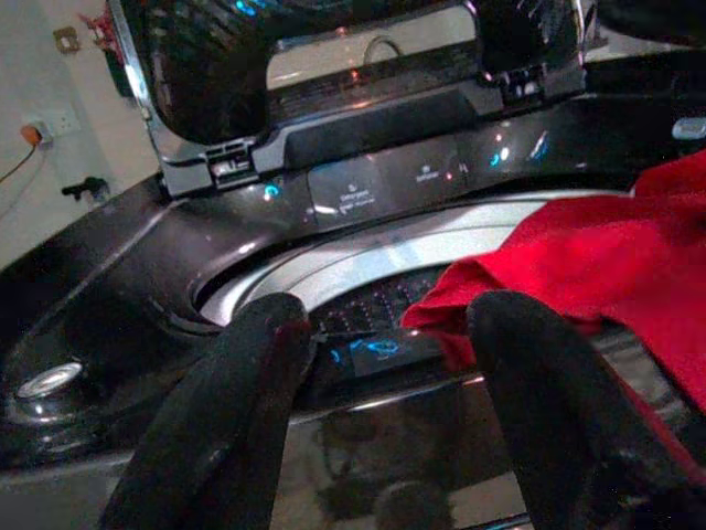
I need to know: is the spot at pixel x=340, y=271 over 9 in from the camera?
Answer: Yep.
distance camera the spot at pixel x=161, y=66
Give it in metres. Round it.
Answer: Approximately 0.43 m.
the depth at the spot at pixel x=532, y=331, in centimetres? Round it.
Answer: Approximately 8 cm.
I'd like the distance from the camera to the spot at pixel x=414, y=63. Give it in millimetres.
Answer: Approximately 536 mm.
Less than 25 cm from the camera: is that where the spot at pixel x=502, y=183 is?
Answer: Nope.
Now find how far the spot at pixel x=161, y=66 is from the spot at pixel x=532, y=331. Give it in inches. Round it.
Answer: Approximately 18 in.
